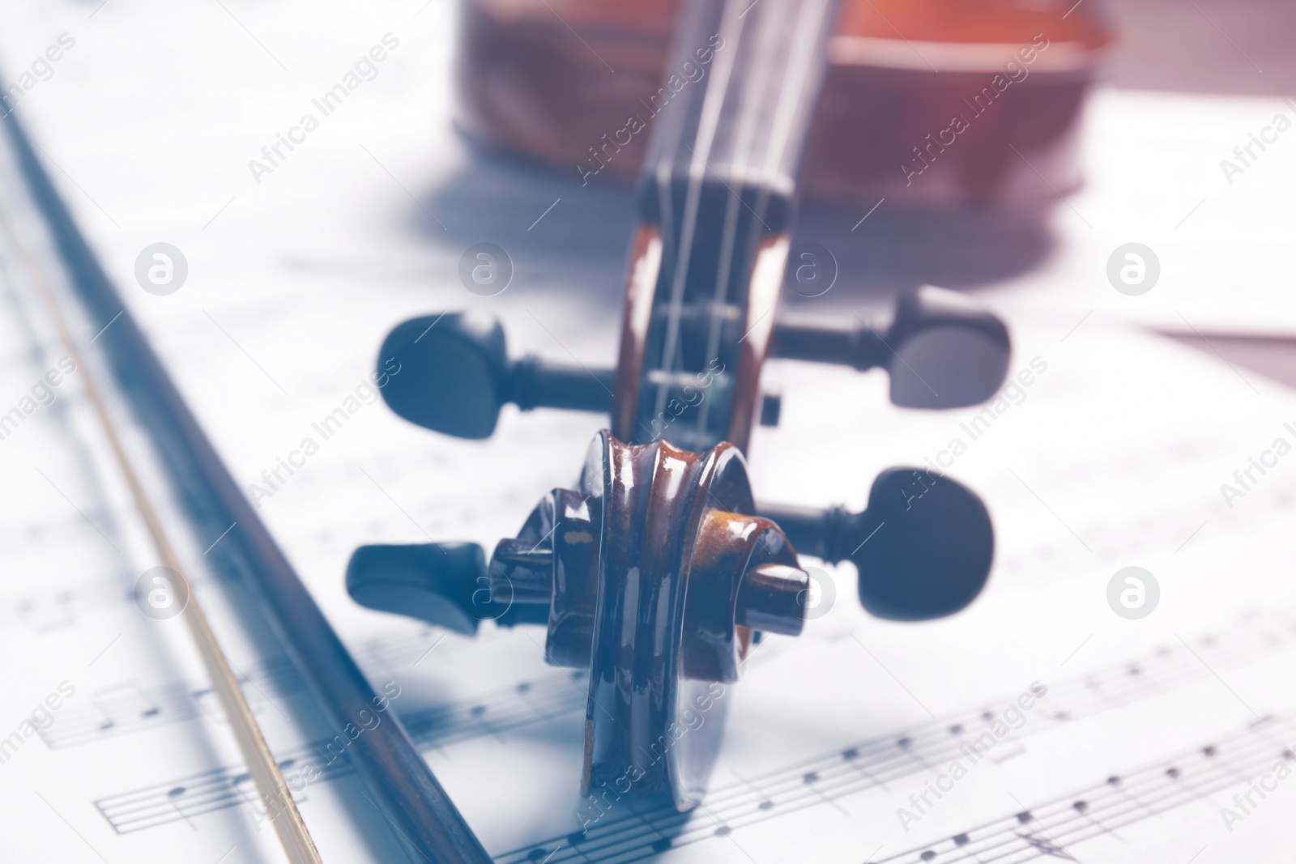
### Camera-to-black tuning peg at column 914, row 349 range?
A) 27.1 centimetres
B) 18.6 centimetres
A

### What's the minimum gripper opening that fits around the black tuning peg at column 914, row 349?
1.8 centimetres

